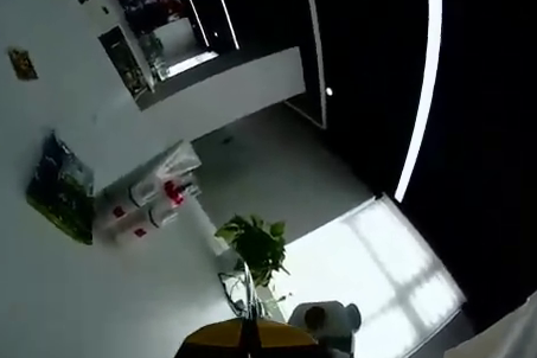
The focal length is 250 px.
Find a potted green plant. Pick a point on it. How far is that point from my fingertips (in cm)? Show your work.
Where the fingertips would meet: pixel (242, 300), depth: about 12.4 cm
Potted green plant: pixel (257, 241), depth: about 116.5 cm
Ahead = object depth - fingertip depth = 116.5 - 12.4 = 104.1 cm
Right of the fingertips: about 5.1 cm
Down from the fingertips: about 12.4 cm
Total distance = sqrt(ahead^2 + right^2 + down^2) = sqrt(104.1^2 + 5.1^2 + 12.4^2) = 105.0 cm
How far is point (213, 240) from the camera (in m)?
1.41
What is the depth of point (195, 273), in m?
0.73
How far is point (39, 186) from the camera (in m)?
0.22
